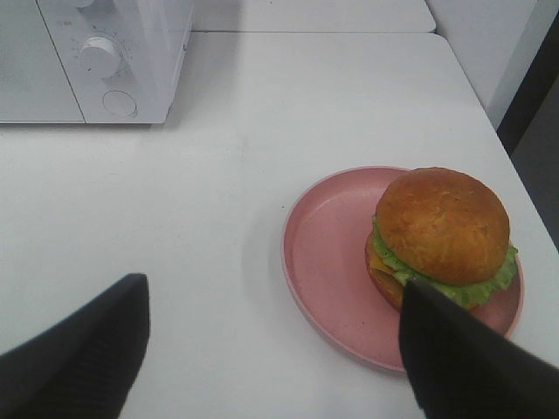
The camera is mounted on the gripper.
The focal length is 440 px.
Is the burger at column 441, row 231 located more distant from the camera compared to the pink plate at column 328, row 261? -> no
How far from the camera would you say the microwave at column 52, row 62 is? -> approx. 44.5 cm
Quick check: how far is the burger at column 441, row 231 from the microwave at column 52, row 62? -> approx. 40.2 cm
